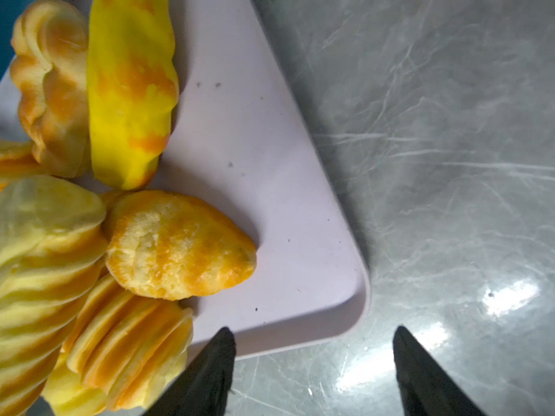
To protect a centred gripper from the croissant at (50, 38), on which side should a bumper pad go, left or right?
left
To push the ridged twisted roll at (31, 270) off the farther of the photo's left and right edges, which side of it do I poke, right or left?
left
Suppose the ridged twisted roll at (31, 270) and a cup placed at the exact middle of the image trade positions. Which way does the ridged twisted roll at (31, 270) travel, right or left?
right
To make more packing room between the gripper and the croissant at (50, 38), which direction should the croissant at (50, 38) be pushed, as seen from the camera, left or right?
left
